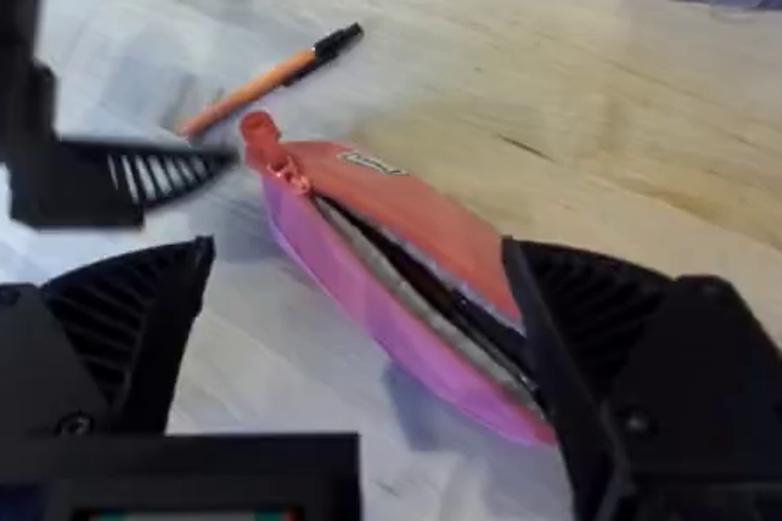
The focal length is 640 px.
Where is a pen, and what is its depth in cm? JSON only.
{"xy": [305, 62], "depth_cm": 43.9}
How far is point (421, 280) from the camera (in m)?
0.303
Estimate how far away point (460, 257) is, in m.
0.286
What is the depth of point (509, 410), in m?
0.287
